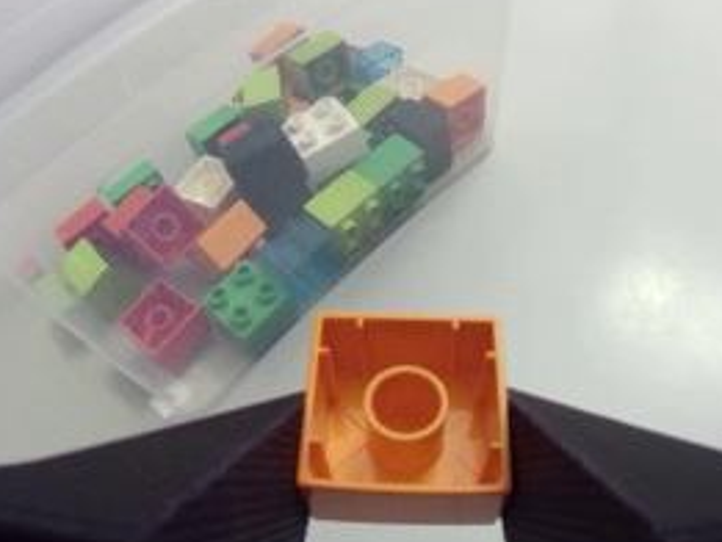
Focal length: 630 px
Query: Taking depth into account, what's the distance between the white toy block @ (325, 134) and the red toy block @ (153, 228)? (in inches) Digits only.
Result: 3.0
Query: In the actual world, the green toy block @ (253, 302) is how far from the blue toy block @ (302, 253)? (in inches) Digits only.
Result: 1.2
